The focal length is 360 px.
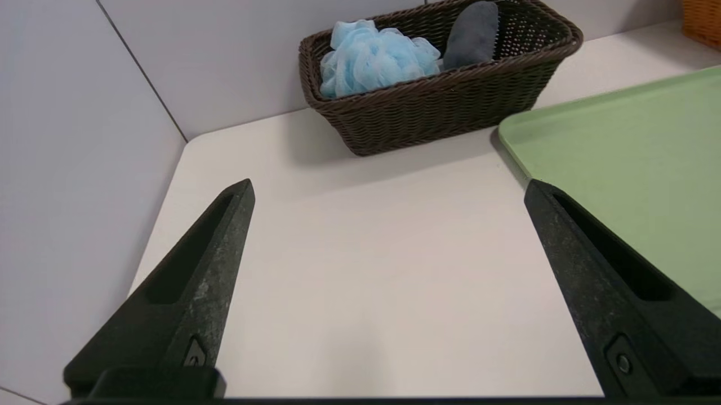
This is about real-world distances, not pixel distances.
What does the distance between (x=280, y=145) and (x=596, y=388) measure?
1.418 ft

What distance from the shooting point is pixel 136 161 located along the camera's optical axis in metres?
0.456

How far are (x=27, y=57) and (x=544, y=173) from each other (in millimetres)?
504

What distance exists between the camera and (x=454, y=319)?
285mm

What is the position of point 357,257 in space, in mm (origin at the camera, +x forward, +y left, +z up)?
(346, -1, -55)

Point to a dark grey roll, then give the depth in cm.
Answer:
(472, 33), 42.9 cm

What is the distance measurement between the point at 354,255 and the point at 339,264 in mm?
16

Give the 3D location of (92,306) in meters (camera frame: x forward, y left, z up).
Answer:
(0.343, 0.253, -0.101)

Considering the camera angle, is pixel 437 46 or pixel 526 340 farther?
pixel 437 46

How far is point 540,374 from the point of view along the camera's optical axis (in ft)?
0.804

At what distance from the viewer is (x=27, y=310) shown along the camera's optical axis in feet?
0.925

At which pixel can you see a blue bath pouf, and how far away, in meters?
(374, 55), 0.388 meters

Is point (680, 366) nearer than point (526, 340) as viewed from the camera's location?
Yes

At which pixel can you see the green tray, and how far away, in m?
[630,152], 0.365 m

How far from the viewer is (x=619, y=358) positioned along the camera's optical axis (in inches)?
2.98

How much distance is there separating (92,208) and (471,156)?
16.09 inches

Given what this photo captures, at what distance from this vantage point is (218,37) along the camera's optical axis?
0.490m

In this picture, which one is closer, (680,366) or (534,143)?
(680,366)

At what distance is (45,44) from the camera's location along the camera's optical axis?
1.149 feet

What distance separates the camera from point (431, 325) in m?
0.285
